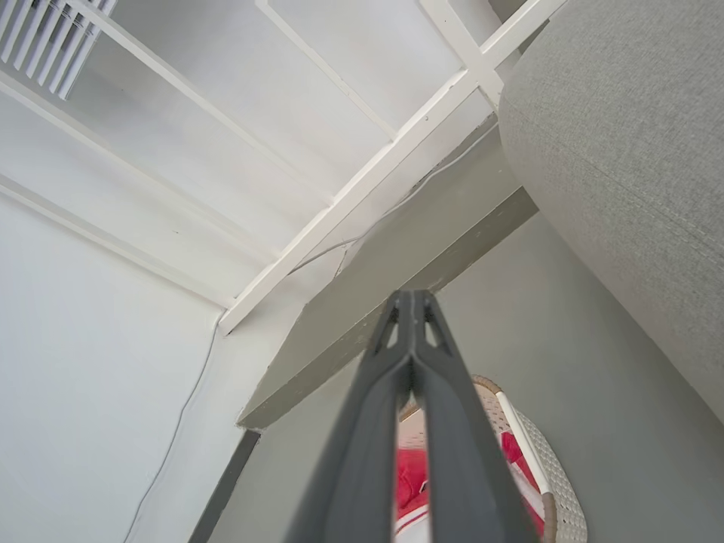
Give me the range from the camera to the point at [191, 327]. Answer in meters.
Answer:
0.940 m
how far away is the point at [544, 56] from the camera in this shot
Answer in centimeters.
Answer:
31.9 cm
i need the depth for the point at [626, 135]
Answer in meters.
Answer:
0.212 m
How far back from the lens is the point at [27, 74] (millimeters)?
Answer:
684 mm
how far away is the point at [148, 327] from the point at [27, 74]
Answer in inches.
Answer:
21.1 in
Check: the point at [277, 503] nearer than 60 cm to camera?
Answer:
no
